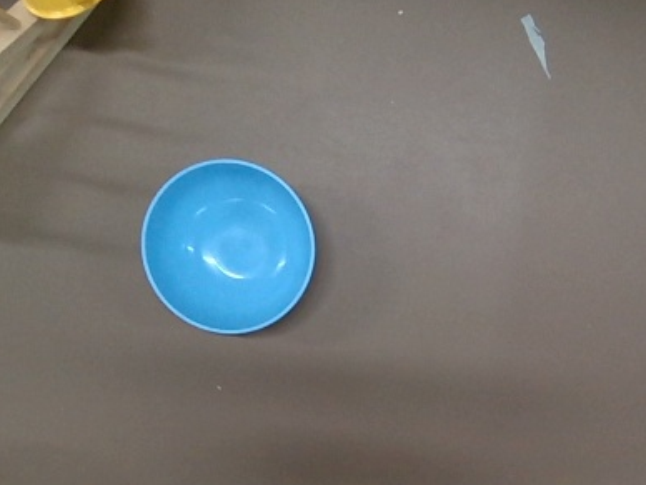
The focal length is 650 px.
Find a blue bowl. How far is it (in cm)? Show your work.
Position in the image: (227, 237)
Endpoints: (228, 160), (228, 332)
Size in pixels = 332 - 160 = 172 px
Actual size ~ 13.5 cm
Distance from the camera = focal length * actual size / size in pixels = 650 * 13.5 / 172 = 51.0 cm
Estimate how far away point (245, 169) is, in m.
0.497
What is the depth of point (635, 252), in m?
0.560
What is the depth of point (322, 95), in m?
0.537
